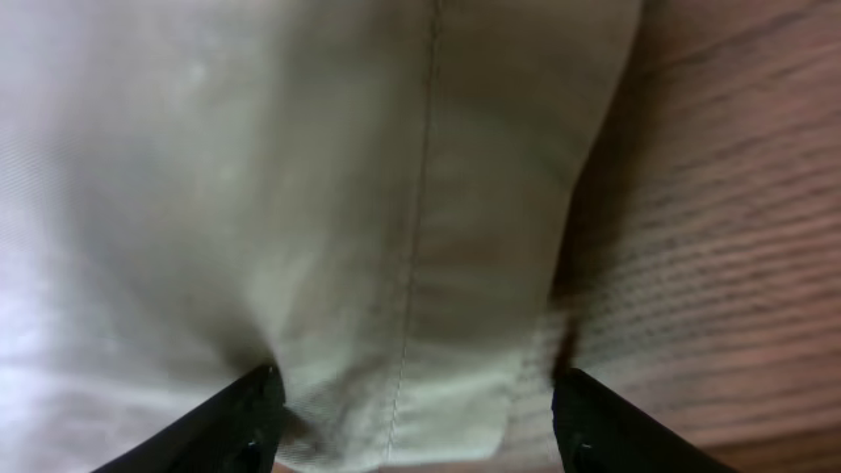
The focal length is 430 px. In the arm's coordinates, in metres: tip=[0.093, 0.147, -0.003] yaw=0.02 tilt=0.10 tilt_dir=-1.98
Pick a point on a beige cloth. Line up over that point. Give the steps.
Beige cloth: at (291, 163)
Going straight down, the gripper lands at: (416, 377)
Offset right in the picture ≈ -0.023 m
Offset up in the picture ≈ 0.050 m
Picture right, in the arm's axes = (cos(yaw), sin(yaw)) = (cos(0.02), sin(0.02)) = (1.000, 0.020)
Picture up, in the arm's axes = (-sin(yaw), cos(yaw)) = (-0.020, 1.000)
Move = offset right · picture right + offset up · picture up = -0.023 · (1.000, 0.020) + 0.050 · (-0.020, 1.000) = (-0.024, 0.050) m
Goal = tip + move = (0.093, 0.147) + (-0.024, 0.050) = (0.069, 0.197) m
Length of the move = √((-0.024)² + 0.050²) = 0.055 m
Lined up to begin with (within 0.02 m)? 0.055 ≥ 0.02, so no
